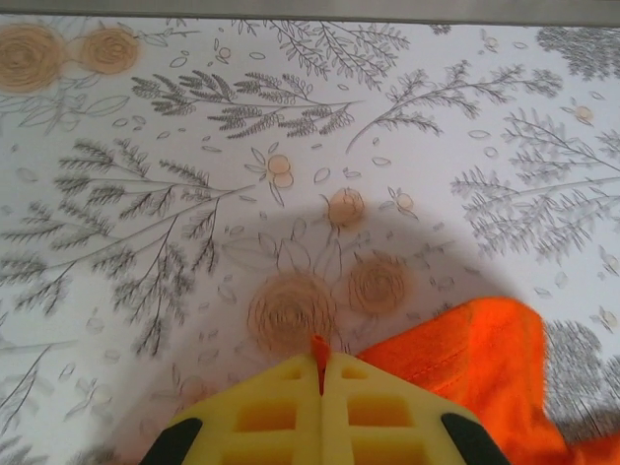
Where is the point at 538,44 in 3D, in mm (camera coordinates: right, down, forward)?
(131, -107, 216)

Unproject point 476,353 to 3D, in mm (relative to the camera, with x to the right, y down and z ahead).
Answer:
(73, 53, 166)

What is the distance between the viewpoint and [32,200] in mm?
174

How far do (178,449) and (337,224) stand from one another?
137 mm

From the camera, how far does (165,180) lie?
0.18 m

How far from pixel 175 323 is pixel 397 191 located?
4.73 inches

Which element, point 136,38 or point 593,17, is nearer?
point 136,38

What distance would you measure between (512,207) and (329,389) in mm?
162

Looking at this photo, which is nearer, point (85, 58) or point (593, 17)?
point (85, 58)

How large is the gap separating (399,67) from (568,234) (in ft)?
0.40

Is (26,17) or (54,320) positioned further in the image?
(26,17)

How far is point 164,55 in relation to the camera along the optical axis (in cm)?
19.4

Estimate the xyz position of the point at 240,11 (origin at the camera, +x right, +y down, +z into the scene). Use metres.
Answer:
(-0.038, -0.120, 0.206)

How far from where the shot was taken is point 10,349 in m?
0.16

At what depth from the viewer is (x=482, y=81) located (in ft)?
0.68

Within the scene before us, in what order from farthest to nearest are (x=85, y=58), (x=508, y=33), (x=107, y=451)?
(x=508, y=33)
(x=85, y=58)
(x=107, y=451)

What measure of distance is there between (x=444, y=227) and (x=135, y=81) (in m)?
0.17

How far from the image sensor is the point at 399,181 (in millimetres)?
191

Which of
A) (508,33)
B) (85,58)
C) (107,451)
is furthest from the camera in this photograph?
(508,33)

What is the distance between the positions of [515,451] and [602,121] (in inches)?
7.03

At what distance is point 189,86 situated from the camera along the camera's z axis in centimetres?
19.2

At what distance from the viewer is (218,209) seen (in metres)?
0.18

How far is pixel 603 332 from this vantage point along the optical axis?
18.3 cm
